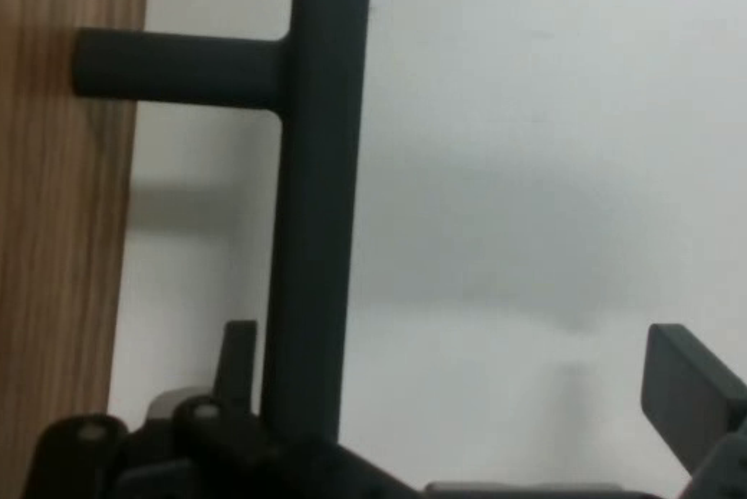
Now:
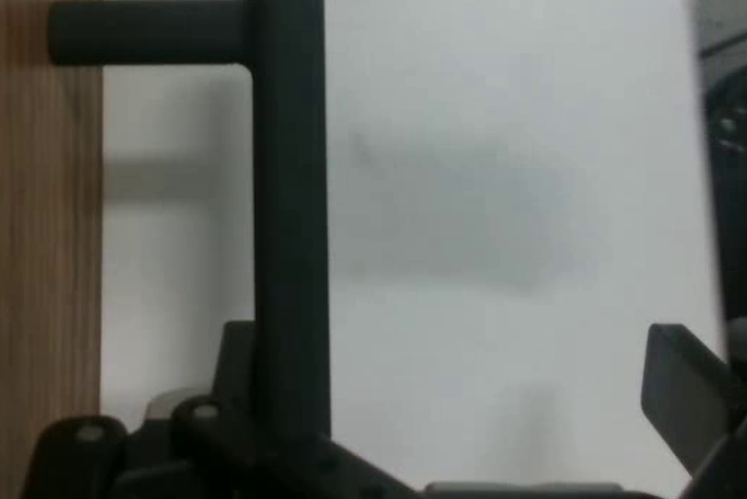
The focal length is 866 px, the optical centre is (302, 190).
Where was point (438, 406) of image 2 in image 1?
out of view
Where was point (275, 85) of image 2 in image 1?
moved
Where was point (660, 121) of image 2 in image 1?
out of view
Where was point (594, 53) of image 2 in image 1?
out of view
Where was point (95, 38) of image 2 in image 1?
moved
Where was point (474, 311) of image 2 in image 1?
out of view
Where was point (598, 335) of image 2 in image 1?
out of view
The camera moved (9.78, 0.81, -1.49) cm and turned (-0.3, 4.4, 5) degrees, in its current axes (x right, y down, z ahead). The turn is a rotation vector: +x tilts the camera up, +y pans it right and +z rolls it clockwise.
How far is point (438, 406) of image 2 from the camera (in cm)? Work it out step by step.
Same point in image 1: out of view, so can't triangulate
Depth by eye: about 24.9 cm
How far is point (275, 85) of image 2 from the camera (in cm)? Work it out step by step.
Same point in image 1: it moved, so can't triangulate
Depth by eye: about 14.4 cm
